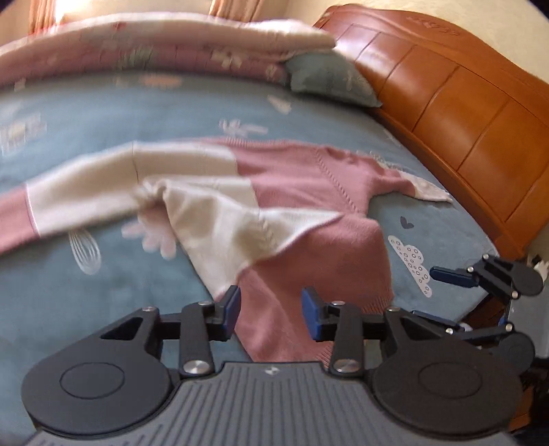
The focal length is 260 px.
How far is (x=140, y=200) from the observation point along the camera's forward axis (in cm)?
29.9

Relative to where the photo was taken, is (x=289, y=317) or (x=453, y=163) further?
(x=453, y=163)

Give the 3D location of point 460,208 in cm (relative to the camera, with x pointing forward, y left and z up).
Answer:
(66.6, -61.8, 7.5)

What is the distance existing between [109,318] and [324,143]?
59.7cm

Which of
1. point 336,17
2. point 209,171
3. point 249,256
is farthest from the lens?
point 336,17

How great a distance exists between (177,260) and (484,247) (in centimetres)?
77.4

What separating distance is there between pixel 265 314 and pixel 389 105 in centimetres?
108.3

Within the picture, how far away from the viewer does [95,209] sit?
26.5 centimetres

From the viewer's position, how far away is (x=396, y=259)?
398 millimetres

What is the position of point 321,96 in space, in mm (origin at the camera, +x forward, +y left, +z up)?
(991, -218, 589)

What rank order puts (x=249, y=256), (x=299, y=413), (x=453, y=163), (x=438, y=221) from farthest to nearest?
(x=453, y=163) → (x=438, y=221) → (x=249, y=256) → (x=299, y=413)

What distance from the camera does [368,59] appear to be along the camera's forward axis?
1015 millimetres

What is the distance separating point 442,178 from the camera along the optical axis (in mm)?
765

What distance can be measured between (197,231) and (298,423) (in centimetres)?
27.7

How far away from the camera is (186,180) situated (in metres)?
0.351

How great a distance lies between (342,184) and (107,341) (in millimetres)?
464

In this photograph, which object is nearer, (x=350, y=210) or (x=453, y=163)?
(x=350, y=210)

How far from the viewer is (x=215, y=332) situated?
98mm

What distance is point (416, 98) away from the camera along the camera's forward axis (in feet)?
2.724

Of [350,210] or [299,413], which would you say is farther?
[350,210]

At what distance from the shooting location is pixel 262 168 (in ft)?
1.421

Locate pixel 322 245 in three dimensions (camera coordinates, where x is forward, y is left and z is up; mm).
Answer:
(274, -54, -15)

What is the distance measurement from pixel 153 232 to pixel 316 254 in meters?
0.192
